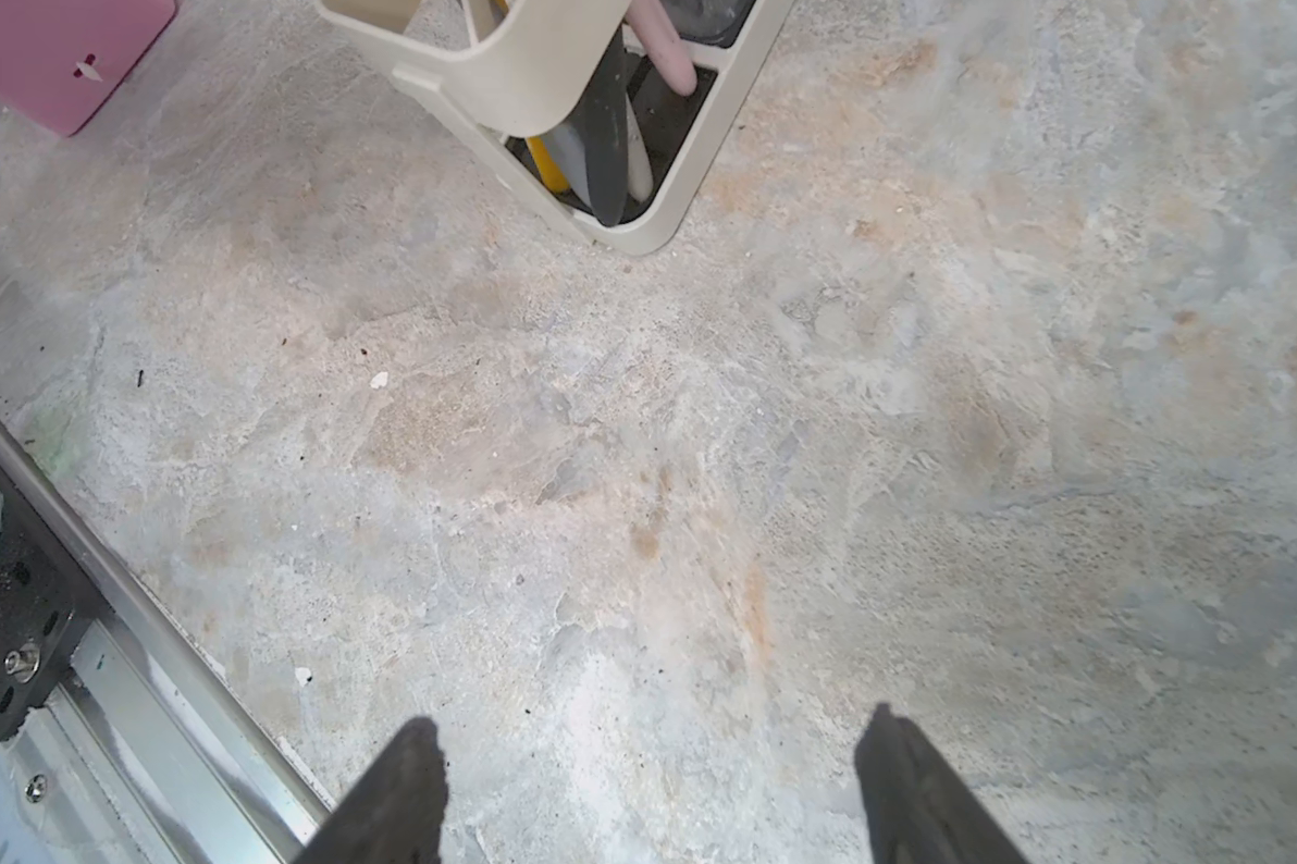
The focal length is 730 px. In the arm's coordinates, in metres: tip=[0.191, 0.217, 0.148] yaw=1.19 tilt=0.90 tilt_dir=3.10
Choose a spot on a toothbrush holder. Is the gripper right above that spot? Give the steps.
Toothbrush holder: pixel (580, 12)
Going straight down, the gripper lands at: (836, 687)
Offset right in the image: about -0.038 m
Offset up in the image: about 0.156 m
Image right, in the arm's axes = (cos(yaw), sin(yaw)) = (cos(1.19), sin(1.19)) = (0.372, 0.928)
Image up, in the arm's axes = (-sin(yaw), cos(yaw)) = (-0.928, 0.372)
Move = offset right * image right + offset up * image up = -0.038 * (0.372, 0.928) + 0.156 * (-0.928, 0.372) = (-0.159, 0.023) m
Target = tip + move = (0.191, 0.217) + (-0.159, 0.023) = (0.032, 0.240) m
Distance to move = sqrt((-0.159)^2 + 0.023^2) = 0.161 m
Lined up (within 0.02 m)? 0.161 >= 0.02, so no
